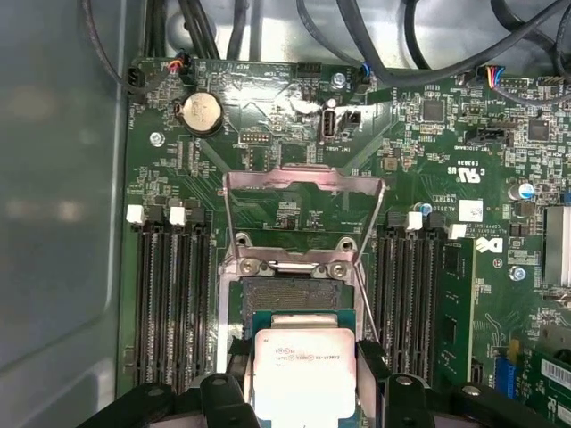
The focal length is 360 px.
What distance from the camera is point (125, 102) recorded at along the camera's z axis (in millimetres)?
185

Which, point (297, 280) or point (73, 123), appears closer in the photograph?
point (73, 123)

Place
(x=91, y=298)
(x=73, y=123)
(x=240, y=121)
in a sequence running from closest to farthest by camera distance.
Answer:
(x=73, y=123) → (x=91, y=298) → (x=240, y=121)

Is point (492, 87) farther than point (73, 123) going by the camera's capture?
Yes

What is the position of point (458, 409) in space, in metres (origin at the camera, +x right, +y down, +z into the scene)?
(0.052, 0.057, 0.105)

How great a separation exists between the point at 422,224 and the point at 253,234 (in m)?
0.086

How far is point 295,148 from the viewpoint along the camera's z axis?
0.618 ft

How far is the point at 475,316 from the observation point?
7.47 inches

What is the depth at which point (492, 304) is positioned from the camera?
18.9 centimetres

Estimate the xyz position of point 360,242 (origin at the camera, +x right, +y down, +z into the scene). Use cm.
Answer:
(4.1, 1.3, 18.7)

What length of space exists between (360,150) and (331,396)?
0.395 feet

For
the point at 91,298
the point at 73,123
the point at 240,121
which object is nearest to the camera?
the point at 73,123

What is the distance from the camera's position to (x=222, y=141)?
188mm

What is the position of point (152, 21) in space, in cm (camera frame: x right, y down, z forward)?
(-7.6, -11.4, 20.1)

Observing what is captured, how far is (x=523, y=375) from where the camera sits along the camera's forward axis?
0.173m

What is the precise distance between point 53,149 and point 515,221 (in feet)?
0.725

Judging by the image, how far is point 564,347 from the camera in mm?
153

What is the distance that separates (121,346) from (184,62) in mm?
149

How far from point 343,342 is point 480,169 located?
0.120 meters

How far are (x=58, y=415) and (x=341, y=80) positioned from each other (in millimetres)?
201

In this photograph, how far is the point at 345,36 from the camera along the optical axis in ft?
0.668

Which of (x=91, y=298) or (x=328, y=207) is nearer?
(x=91, y=298)

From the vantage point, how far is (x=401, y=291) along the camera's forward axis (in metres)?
0.186
